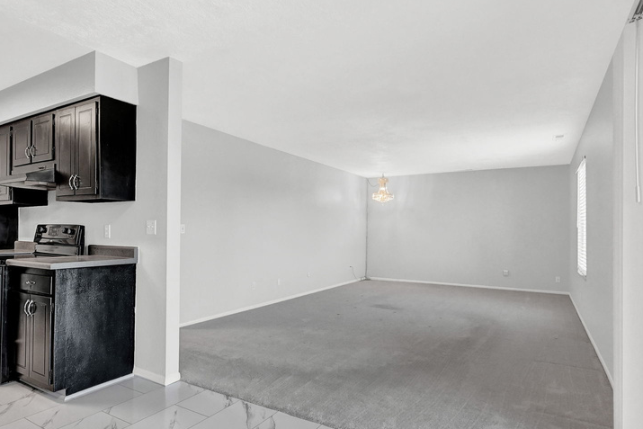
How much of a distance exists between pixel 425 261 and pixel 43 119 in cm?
777

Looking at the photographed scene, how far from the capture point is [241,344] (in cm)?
412

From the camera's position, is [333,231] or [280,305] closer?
[280,305]

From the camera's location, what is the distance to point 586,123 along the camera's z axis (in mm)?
5108

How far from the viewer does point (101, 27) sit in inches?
105

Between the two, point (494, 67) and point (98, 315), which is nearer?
point (98, 315)

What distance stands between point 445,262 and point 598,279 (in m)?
5.32

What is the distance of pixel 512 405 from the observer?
2.85 m

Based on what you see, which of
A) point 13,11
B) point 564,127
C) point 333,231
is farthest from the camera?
point 333,231

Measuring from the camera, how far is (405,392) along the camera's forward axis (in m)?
3.00

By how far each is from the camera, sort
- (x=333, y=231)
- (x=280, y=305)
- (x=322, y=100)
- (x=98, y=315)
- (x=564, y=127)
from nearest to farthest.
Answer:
(x=98, y=315), (x=322, y=100), (x=564, y=127), (x=280, y=305), (x=333, y=231)

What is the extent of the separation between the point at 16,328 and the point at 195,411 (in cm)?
153

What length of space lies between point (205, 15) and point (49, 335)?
92.4 inches

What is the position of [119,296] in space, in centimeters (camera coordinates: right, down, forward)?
(-157, 64, 307)

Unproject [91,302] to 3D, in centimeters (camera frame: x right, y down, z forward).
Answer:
(-168, 64, 287)

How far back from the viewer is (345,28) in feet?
9.21

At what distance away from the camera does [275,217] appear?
261 inches

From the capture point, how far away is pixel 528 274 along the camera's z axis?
844cm

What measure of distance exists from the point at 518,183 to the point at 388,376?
652cm

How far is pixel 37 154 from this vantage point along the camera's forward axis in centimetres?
354

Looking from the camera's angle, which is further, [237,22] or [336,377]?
[336,377]

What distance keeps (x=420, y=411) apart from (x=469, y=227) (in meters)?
6.82

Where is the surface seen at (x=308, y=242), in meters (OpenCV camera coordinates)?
(-0.25, 0.53, 7.58)
